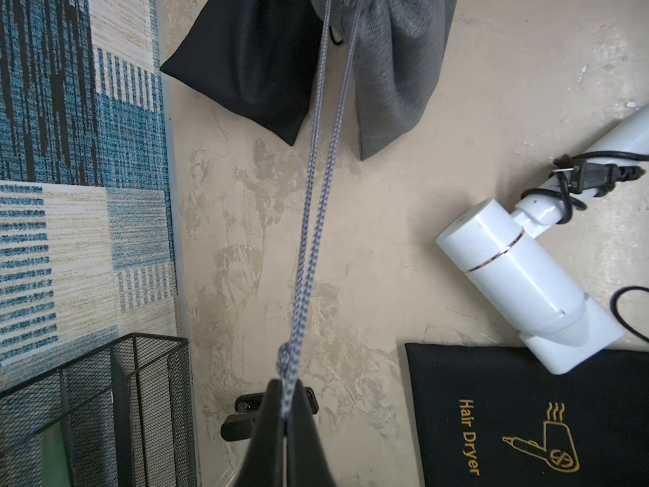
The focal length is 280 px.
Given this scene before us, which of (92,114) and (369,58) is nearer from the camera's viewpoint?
(369,58)

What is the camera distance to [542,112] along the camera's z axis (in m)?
0.317

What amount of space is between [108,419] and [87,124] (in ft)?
1.384

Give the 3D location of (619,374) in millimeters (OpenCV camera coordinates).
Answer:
(286, 120, 318)

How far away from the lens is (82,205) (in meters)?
0.370

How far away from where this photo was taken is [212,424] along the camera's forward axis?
0.513m

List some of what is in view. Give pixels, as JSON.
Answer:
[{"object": "cord", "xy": [322, 210]}]

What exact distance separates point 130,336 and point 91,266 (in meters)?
0.121

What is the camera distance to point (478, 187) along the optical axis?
34.1 cm

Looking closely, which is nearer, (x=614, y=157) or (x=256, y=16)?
(x=614, y=157)

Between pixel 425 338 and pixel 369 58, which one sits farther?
pixel 425 338

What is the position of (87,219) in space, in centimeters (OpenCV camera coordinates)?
(-35.8, -3.4, 37.7)

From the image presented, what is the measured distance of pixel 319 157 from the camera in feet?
1.296

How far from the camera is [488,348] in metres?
0.350

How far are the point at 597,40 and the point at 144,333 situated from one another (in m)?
0.646

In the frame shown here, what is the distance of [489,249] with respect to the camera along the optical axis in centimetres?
28.6

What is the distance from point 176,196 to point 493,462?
59.5cm

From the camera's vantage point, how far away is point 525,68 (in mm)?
316
